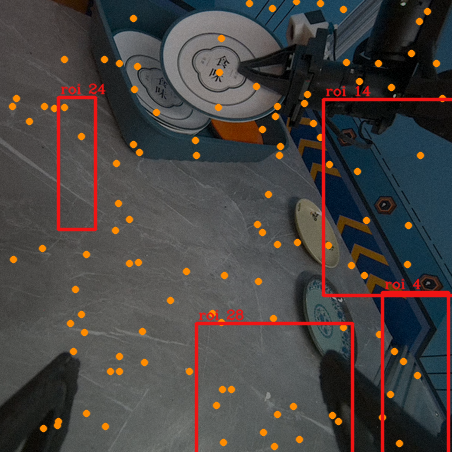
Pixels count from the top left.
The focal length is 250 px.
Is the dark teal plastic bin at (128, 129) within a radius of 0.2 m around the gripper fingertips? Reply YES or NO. NO
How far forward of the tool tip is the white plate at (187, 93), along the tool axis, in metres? 0.315
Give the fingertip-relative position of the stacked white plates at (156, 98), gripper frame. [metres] 0.059 to the left, then 0.072 up, then 0.354 forward
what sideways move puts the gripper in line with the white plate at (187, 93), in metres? 0.012 to the left
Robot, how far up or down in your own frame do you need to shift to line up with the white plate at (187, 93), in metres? 0.079 up
